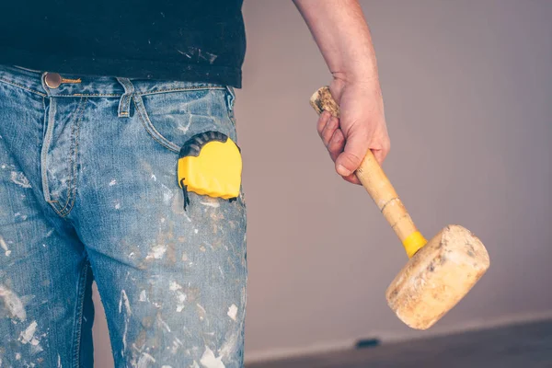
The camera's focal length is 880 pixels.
Width of the yellow tape measure at x=210, y=166 please. (in centimeters)
7.0 centimeters, roughly.
Give me the longest visible dimension of the rubber mallet at x=428, y=259. (in centimeters)
I'd say 28.4 centimeters.
Ignore everything else; how wide is the rubber mallet at x=428, y=259? (in centimeters)
I'd estimate 11.4 centimeters.
Kindly provide the distance between the yellow tape measure at x=210, y=166 and the rubber mallet at x=428, y=259. (in centimeters)
Estimated: 26.3 centimeters.
